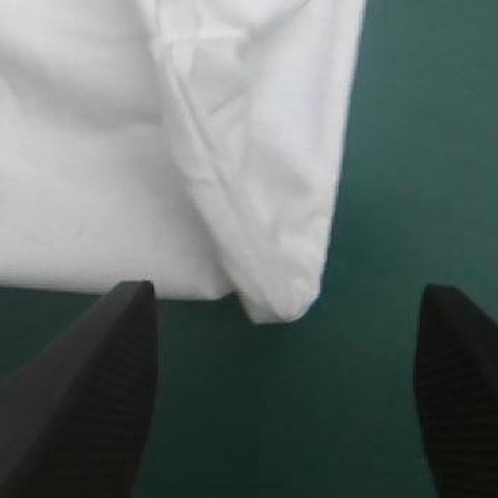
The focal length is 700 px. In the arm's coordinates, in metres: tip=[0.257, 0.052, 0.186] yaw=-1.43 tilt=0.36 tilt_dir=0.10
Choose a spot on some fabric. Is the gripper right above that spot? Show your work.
Fabric: at (93, 39)
Going straight down, the gripper lands at: (278, 252)
Error right in the picture ≈ -0.059 m
Error up in the picture ≈ 0.066 m
Picture right, in the arm's axes = (cos(yaw), sin(yaw)) = (cos(-1.43), sin(-1.43)) = (0.140, -0.990)
Picture up, in the arm's axes = (-sin(yaw), cos(yaw)) = (0.990, 0.140)
Move = error right * picture right + error up * picture up = -0.059 * (0.140, -0.990) + 0.066 * (0.990, 0.140) = (0.057, 0.068) m
Target = tip + move = (0.257, 0.052) + (0.057, 0.068) = (0.314, 0.120) m
Distance to move = sqrt(0.057^2 + 0.068^2) = 0.089 m
Lined up (within 0.02 m)? 0.089 >= 0.02, so no
